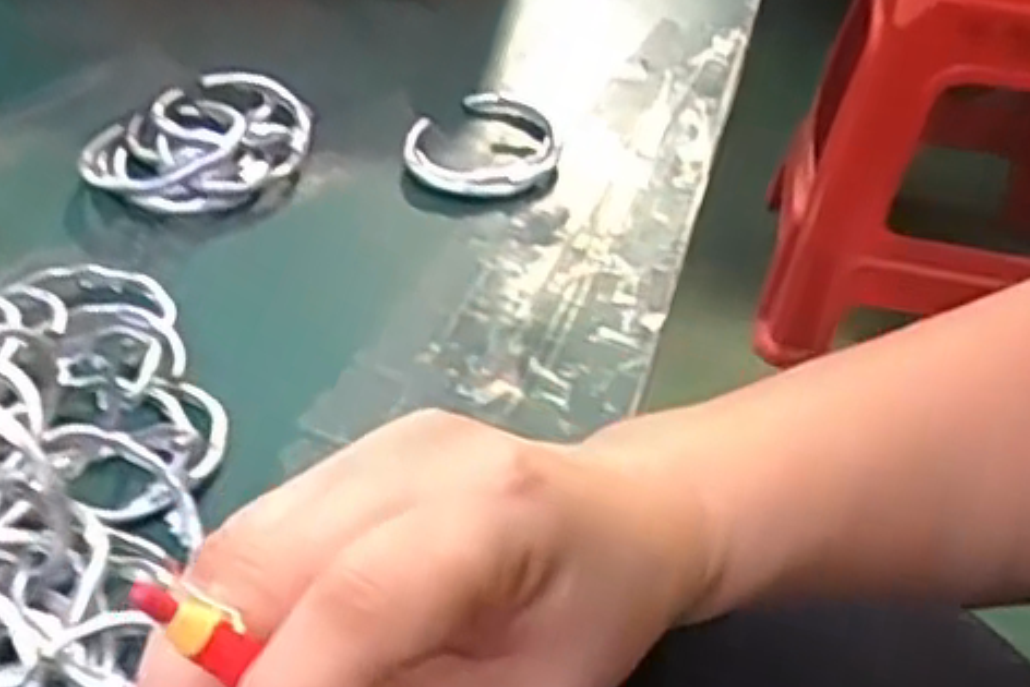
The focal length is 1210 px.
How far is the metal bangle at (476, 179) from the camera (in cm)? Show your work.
Endpoints: (402, 147), (560, 147)
True size ≈ 6.8 cm
Apparent size = 560 - 402 = 158 px
Distance = focal length × true size / apparent size = 1210 × 6.8 / 158 = 52.1 cm
